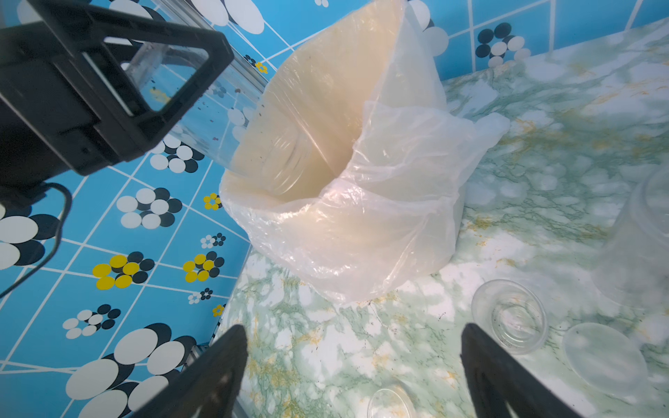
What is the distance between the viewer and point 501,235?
31.6cm

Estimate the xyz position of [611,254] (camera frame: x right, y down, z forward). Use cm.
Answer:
(28.3, 5.0, 25.0)

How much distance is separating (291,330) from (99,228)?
1.548 feet

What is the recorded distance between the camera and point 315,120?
33.3 centimetres

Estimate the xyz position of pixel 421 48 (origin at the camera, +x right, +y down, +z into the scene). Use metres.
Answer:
(0.057, -0.113, 0.180)

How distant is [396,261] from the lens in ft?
0.532

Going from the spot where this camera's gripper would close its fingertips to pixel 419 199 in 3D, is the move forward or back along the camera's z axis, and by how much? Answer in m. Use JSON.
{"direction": "forward", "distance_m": 0.058}

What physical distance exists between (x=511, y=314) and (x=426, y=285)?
0.104 meters

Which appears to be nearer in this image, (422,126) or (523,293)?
(422,126)

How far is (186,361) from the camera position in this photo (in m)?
0.641

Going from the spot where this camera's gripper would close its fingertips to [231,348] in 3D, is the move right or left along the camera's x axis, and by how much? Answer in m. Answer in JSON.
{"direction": "left", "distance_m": 0.042}

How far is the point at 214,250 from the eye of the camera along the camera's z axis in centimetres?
67.6

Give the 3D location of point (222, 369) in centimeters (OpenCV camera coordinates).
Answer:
(-4.2, 5.1, 7.8)

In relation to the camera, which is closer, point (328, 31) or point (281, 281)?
point (328, 31)

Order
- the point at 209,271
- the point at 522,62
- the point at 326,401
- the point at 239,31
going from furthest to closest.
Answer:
1. the point at 209,271
2. the point at 239,31
3. the point at 522,62
4. the point at 326,401

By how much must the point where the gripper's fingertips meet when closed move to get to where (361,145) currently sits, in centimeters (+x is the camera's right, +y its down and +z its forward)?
(0.8, -8.5, 5.0)

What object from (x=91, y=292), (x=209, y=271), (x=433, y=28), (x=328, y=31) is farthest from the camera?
(x=209, y=271)

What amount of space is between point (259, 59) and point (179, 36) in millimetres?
627

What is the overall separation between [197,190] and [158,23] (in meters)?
0.599

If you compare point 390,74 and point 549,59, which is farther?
point 549,59

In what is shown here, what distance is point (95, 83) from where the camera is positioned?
11.2 centimetres

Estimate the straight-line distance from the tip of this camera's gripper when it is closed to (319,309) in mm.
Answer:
371

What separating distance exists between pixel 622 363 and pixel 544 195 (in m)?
0.175

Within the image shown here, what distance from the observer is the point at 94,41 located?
0.112 metres

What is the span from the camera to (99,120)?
0.118 meters

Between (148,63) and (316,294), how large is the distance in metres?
0.404

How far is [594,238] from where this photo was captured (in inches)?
10.33
